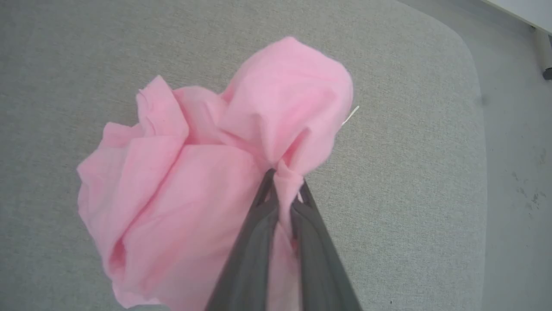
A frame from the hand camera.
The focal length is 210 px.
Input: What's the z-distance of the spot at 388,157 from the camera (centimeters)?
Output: 23 cm
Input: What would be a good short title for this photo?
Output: Pink cloth in a gripper
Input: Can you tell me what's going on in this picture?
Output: A dark two-fingered gripper is pinching a crumpled piece of pink fabric above a grey, textured surface with a rounded corner.
